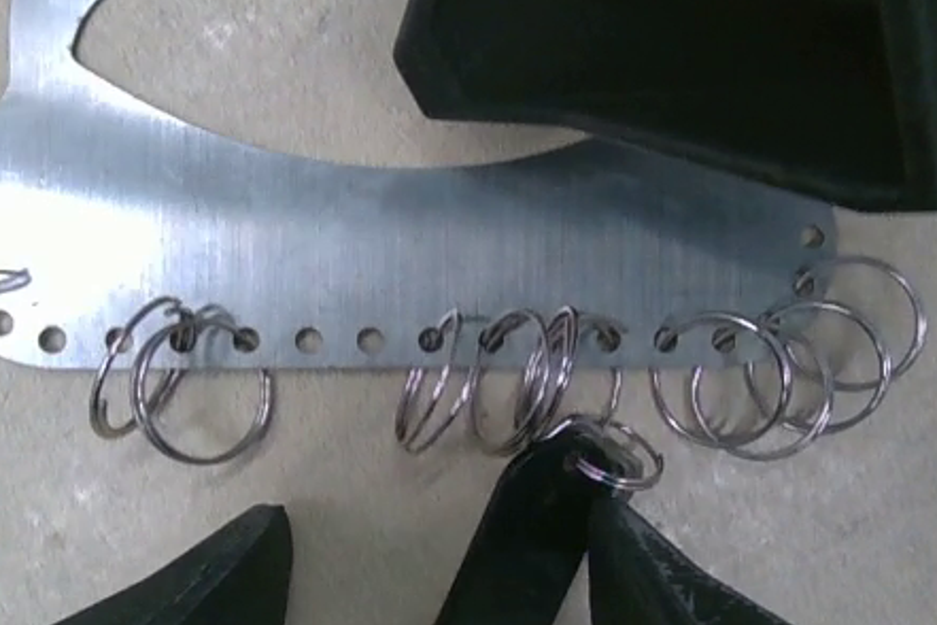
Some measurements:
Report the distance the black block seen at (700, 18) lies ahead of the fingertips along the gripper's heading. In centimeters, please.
Approx. 1.5 centimetres.

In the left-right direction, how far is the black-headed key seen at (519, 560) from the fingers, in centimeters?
That's 1.3 centimetres right.

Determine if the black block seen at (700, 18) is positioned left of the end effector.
No.

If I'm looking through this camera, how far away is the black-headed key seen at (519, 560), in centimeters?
It's roughly 15.3 centimetres from the lens.

